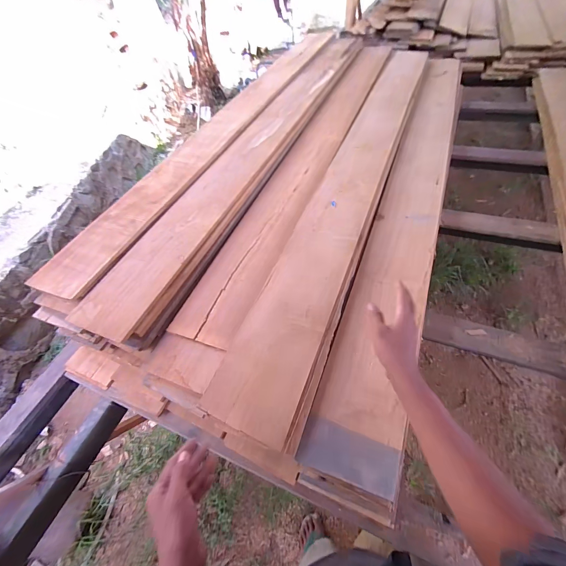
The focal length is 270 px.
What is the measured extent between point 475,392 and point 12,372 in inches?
107.92

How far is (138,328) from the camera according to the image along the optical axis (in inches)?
26.33

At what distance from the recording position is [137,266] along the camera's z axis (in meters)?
0.76

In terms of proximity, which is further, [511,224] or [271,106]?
[271,106]

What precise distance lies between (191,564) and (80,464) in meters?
0.79

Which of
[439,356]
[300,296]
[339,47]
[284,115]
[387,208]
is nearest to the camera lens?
[300,296]

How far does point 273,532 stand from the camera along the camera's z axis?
116.8 cm

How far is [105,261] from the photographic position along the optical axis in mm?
779

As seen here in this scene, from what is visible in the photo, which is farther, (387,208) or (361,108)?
(361,108)

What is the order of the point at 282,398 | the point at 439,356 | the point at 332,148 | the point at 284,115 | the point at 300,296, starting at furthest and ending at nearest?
the point at 439,356 > the point at 284,115 > the point at 332,148 > the point at 300,296 > the point at 282,398

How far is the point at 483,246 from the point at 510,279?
0.958ft

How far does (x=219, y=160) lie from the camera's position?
1.06 m

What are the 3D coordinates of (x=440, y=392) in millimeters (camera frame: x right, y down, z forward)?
(841, 585, 1436)

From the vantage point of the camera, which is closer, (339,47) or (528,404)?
(528,404)

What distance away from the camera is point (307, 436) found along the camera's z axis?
0.56m

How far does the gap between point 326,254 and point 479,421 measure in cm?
128.5

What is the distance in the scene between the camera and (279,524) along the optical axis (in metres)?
1.18

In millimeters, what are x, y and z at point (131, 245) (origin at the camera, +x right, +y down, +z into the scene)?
(-456, -111, 822)

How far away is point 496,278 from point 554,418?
2.717ft

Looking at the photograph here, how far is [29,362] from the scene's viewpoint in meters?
1.82

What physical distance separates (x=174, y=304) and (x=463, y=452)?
2.226ft

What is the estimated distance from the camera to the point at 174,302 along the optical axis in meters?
0.74

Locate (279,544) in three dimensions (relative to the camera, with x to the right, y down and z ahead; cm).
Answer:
(-1.6, 112.2, 114.1)
